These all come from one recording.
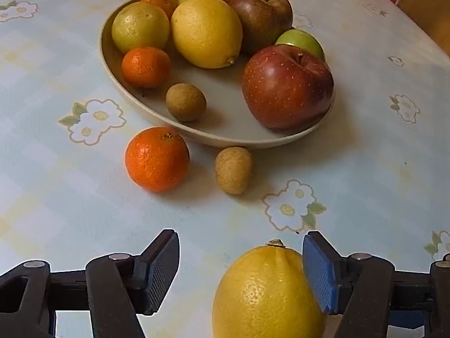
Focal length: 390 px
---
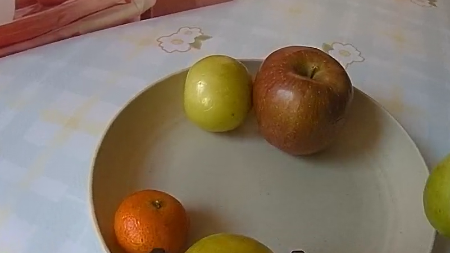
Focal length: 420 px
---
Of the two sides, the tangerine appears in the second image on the left.
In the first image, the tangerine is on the left.
